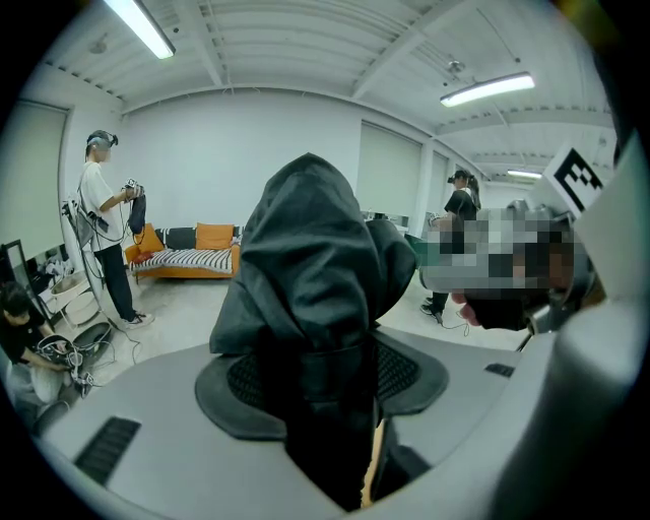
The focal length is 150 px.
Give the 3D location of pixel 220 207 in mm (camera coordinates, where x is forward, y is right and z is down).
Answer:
(1800, -1389, -666)

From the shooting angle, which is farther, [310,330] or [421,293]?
[421,293]

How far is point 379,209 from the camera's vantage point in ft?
8.604

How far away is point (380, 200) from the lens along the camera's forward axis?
2.566 metres

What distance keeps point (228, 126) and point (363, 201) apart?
2323 millimetres

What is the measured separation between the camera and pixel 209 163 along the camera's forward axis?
61.15 inches

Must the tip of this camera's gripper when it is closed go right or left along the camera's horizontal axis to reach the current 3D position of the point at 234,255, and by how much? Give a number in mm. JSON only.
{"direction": "left", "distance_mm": 957}

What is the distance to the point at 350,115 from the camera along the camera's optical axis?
183.5 cm

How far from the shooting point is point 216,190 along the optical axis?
170.8 centimetres

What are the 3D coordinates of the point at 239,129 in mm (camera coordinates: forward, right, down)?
(1520, -1112, -1684)

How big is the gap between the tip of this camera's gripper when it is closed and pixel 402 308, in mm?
1758

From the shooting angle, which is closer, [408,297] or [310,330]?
[310,330]

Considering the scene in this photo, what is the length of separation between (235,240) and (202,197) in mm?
869

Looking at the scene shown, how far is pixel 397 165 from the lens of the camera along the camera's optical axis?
8.007ft

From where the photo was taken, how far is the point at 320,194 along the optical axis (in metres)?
0.084

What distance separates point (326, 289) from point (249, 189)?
222.5 centimetres

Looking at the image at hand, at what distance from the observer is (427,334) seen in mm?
1167

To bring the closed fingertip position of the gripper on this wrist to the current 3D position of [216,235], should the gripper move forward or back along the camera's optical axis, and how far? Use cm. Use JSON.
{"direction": "forward", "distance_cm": 161.3}

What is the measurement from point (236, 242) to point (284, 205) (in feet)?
5.740

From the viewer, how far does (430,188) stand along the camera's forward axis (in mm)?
2848

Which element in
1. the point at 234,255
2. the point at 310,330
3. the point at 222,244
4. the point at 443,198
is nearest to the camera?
the point at 310,330

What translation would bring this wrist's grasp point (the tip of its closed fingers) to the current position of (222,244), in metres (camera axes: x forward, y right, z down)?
(1.648, -1.297, -0.213)

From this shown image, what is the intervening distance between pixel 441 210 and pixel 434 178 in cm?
83.2

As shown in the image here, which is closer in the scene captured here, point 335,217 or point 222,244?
point 335,217

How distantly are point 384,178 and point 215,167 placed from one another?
8.688ft

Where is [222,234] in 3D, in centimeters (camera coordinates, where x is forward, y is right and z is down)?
(176.2, -129.7, -29.2)

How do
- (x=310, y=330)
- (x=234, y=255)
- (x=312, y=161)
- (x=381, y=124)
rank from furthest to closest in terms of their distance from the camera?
(x=381, y=124), (x=234, y=255), (x=312, y=161), (x=310, y=330)
